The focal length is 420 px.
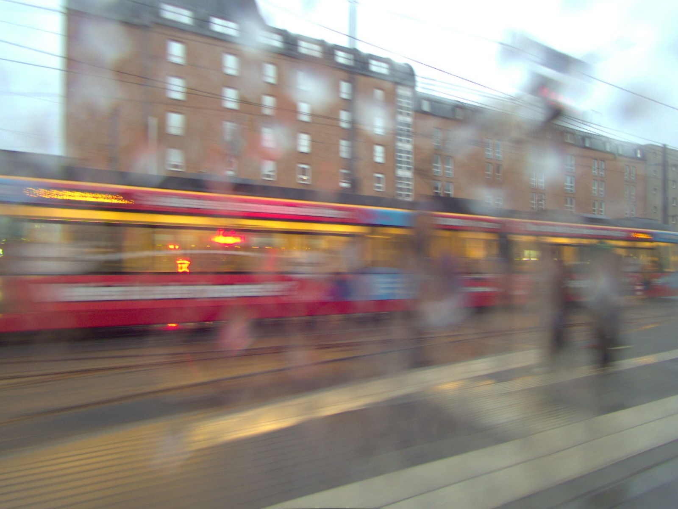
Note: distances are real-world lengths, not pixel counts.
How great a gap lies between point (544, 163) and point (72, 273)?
8.06 m

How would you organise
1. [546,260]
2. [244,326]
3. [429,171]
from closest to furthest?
[546,260] → [244,326] → [429,171]

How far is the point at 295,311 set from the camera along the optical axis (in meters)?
9.97

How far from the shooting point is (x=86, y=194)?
8026 mm

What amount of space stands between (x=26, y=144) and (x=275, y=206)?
4839 mm

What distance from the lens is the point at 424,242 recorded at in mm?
12013

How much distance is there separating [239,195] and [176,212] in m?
1.43

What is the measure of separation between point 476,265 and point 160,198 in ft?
29.8

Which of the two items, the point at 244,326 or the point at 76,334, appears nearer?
the point at 76,334

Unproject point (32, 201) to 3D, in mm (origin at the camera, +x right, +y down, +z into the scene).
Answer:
(-5617, -925, 7600)

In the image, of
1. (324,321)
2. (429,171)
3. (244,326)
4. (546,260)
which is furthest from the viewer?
(429,171)

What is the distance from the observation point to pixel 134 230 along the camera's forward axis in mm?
8392

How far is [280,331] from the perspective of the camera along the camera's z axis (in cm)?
966

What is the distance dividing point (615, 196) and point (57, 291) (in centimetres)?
7097

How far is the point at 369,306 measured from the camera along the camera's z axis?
11.0 metres

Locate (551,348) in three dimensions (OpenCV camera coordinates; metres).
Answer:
(2.88, 1.22, 5.68)

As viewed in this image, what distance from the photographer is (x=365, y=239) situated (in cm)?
1097

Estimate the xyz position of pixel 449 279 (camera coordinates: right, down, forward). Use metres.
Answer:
(3.24, 0.70, 12.30)

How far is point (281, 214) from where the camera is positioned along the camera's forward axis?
9.89 meters

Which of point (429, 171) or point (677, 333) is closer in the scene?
point (677, 333)

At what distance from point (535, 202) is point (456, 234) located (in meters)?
8.57

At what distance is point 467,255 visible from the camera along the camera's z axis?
1267 centimetres

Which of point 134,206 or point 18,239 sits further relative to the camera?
point 134,206
